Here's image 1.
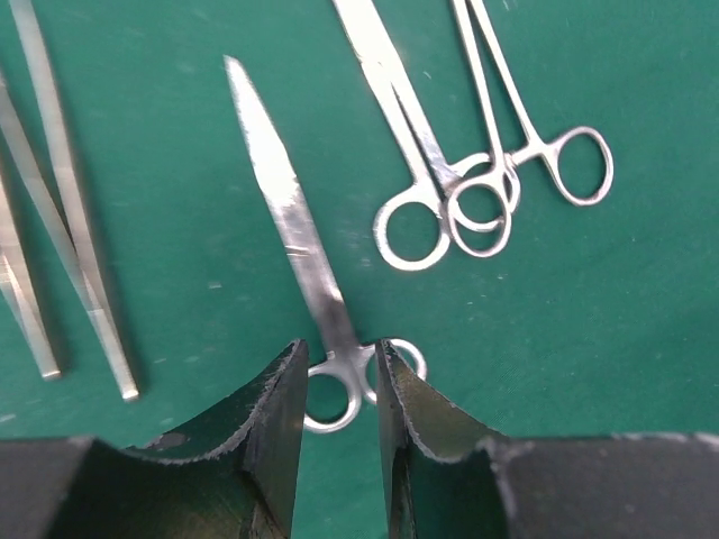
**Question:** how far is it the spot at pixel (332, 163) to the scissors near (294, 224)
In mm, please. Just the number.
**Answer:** 24

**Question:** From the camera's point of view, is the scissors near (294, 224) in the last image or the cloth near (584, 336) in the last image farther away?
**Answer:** cloth

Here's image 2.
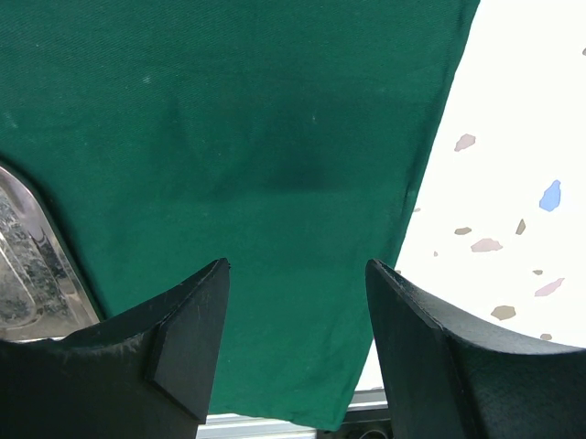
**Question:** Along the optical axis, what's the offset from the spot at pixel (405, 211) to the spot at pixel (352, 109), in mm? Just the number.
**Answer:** -36

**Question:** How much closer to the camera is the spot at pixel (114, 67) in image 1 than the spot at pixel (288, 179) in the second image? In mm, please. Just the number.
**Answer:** 47

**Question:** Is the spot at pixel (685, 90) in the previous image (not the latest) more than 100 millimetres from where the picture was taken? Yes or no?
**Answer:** Yes.

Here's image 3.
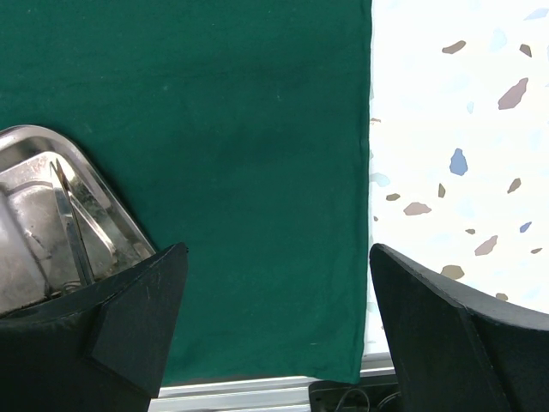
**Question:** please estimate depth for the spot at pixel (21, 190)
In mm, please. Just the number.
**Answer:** 247

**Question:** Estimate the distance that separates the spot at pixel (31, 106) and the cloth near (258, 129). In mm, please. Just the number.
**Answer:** 151

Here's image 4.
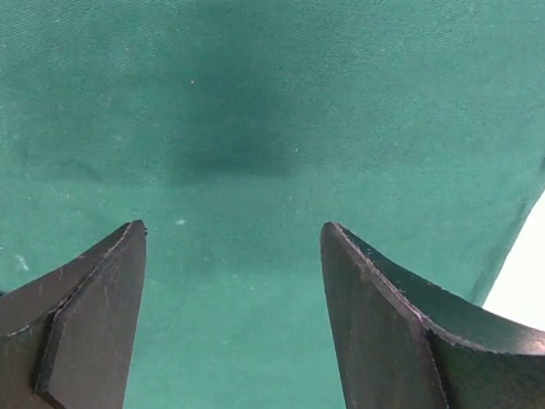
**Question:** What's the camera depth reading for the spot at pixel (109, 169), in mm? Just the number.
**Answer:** 164

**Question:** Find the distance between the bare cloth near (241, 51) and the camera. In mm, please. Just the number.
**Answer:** 145

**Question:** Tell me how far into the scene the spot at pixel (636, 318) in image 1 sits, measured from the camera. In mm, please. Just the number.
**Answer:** 177

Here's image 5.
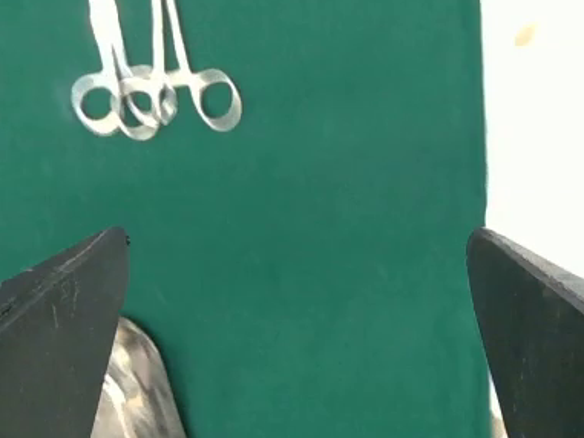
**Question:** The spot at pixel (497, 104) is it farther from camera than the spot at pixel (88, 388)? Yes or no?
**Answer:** Yes.

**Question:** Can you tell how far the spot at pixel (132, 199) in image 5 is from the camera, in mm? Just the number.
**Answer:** 343

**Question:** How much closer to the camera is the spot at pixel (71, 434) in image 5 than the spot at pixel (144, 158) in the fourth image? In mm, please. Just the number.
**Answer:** 46

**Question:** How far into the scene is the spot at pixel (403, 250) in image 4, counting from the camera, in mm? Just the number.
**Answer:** 204

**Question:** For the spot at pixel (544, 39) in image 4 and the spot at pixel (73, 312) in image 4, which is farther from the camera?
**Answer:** spot at pixel (544, 39) in image 4

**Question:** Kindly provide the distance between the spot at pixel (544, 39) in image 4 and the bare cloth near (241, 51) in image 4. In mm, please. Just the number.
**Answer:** 93

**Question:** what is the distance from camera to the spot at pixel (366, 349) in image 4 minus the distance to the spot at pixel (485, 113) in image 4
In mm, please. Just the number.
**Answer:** -68

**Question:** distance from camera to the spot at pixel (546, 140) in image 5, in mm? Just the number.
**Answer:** 318

